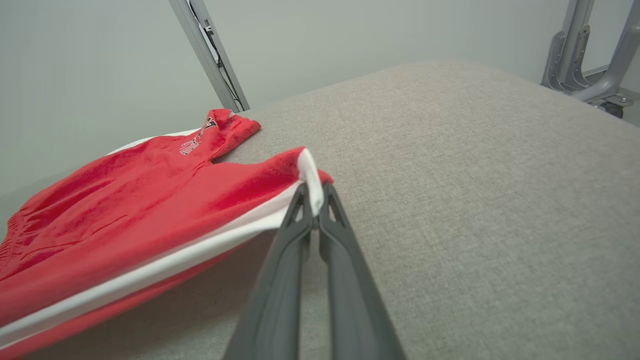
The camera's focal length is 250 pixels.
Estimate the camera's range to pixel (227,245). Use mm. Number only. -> 112
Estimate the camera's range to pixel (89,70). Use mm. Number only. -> 613
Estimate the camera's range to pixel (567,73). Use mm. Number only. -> 735
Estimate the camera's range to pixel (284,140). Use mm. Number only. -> 290
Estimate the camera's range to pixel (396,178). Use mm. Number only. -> 200
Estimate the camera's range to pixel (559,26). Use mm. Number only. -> 688
